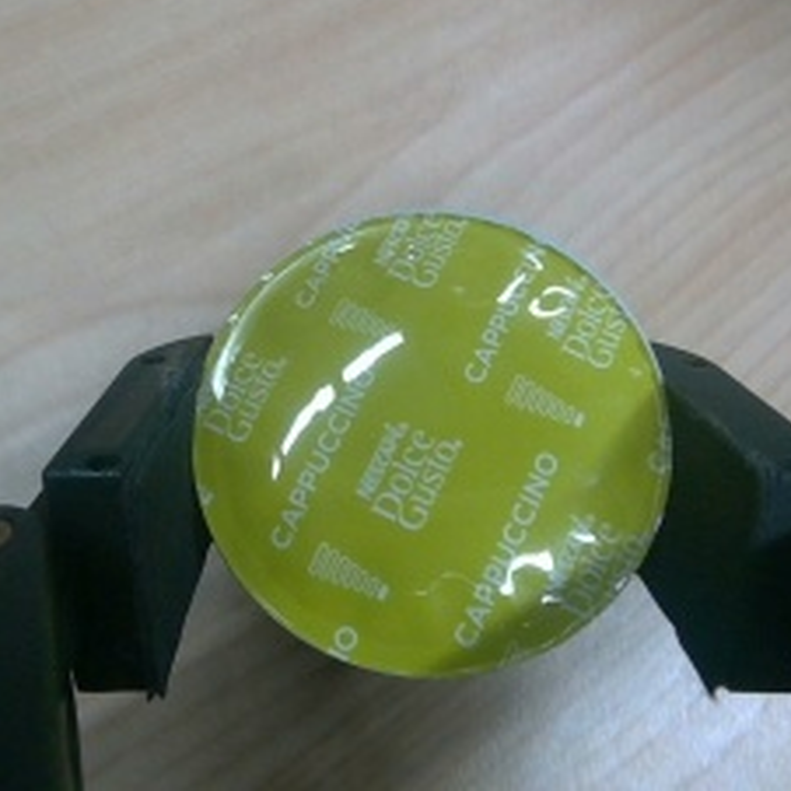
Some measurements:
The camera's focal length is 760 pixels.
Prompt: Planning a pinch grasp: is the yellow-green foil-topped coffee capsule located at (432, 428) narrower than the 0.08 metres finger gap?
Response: yes

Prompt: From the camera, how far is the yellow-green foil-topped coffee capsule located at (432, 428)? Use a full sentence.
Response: From the lens, the yellow-green foil-topped coffee capsule located at (432, 428) is about 7.4 centimetres away.

